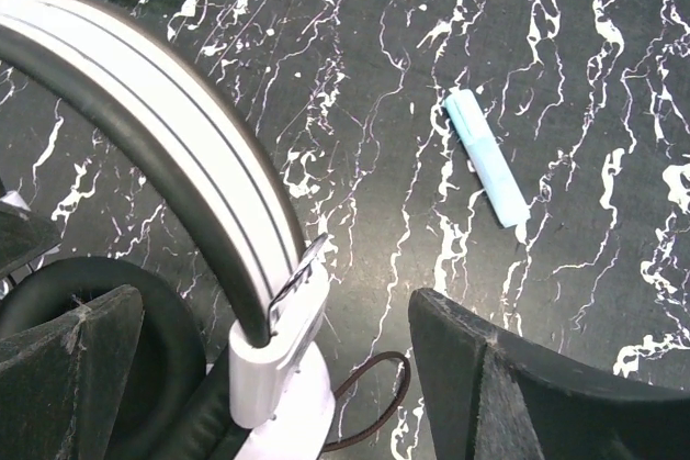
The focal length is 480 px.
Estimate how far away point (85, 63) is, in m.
0.10
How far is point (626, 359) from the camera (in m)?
0.36
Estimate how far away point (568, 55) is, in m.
0.40
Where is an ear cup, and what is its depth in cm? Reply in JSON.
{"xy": [72, 280], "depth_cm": 20.7}
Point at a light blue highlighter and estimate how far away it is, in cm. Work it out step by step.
Pixel: (460, 104)
Edge pixels: (453, 90), (518, 223)
Span in the image = sqrt((518 - 453)^2 + (223 - 90)^2) = 148 px
Real span: about 11.9 cm
Depth = focal length * real span / span in the image = 480 * 11.9 / 148 = 38.6 cm
